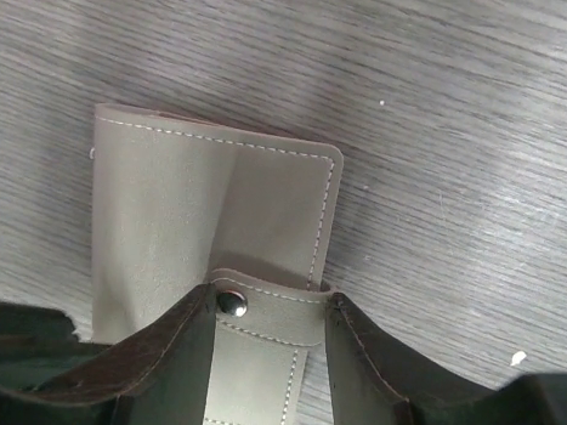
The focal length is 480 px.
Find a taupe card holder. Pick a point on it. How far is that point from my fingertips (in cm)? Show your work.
Where the fingertips would meet: pixel (268, 302), depth ≈ 14.9 cm
Taupe card holder: pixel (200, 202), depth ≈ 14.5 cm
Forward = object depth − fingertip depth = 14.5 − 14.9 = -0.4 cm
Right of the fingertips ≈ -2.0 cm
Down from the fingertips ≈ -3.1 cm
Total distance = √(forward² + right² + down²) = √((-0.4)² + (-2.0)² + (-3.1)²) = 3.7 cm
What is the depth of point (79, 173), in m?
0.167
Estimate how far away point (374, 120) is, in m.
0.142
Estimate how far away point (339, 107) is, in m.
0.143
